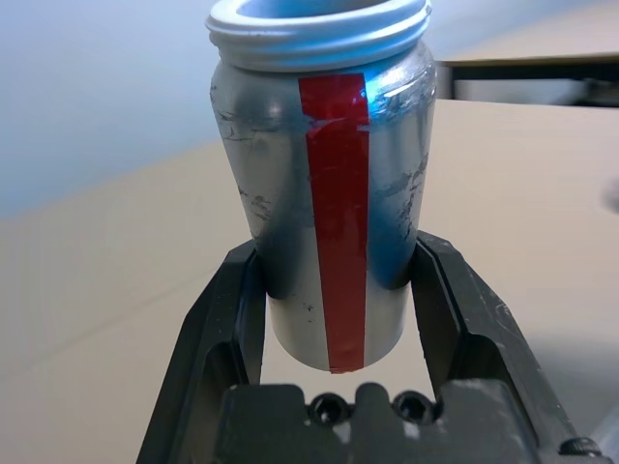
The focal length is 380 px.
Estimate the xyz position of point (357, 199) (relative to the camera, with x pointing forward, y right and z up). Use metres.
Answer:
(0.080, 0.010, 0.007)

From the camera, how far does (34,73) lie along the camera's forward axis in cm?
51.4

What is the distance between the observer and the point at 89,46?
532 millimetres

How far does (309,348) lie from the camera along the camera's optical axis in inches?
4.53

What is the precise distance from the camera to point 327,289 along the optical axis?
10.0 centimetres

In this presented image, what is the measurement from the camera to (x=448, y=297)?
87mm

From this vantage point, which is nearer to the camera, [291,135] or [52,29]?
[291,135]

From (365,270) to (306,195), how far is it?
28 millimetres

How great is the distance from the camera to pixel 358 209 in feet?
0.27

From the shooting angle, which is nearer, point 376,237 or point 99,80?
point 376,237

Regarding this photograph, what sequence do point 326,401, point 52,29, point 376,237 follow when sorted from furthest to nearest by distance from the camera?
point 52,29 > point 376,237 > point 326,401

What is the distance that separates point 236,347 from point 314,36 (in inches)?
2.37

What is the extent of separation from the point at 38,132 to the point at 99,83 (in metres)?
0.11

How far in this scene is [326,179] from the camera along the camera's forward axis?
0.08m

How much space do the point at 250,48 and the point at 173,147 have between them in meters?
0.63

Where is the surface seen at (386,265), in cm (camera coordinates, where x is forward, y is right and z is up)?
(9.7, 2.0, -0.8)

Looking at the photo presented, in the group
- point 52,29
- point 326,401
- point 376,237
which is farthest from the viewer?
point 52,29

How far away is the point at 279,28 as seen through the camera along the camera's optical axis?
0.06 meters

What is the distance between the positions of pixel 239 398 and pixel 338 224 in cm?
4.1

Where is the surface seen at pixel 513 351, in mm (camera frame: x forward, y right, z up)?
(73, 39, -23)

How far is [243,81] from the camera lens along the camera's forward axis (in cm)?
7.0
